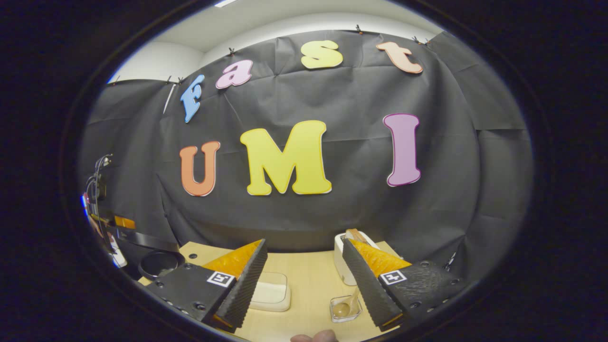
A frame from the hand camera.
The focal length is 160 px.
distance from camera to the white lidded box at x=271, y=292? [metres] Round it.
About 0.42m from the camera.
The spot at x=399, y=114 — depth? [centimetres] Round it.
I'd estimate 46cm.
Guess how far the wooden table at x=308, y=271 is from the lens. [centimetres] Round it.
The wooden table at x=308, y=271 sits about 57cm away.
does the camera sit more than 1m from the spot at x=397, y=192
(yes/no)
No.
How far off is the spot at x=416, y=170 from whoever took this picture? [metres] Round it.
Somewhere near 0.49m.
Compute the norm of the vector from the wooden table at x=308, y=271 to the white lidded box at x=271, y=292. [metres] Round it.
0.20m or so.
